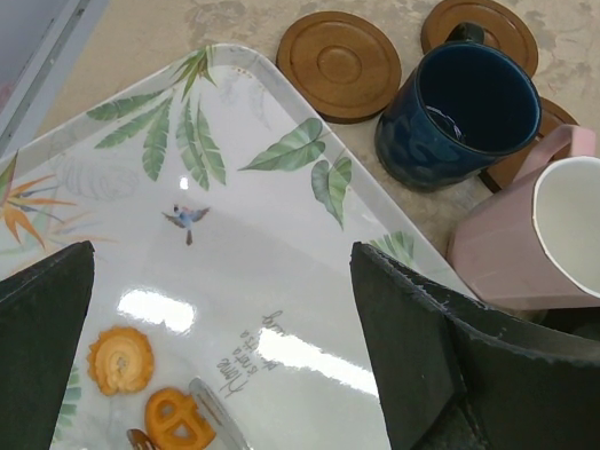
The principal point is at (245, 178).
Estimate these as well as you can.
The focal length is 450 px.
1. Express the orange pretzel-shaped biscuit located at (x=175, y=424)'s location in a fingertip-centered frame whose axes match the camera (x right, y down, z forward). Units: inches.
-1.4, 5.0, 5.0
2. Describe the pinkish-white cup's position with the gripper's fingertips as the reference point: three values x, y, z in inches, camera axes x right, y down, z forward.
6.5, 0.6, 3.8
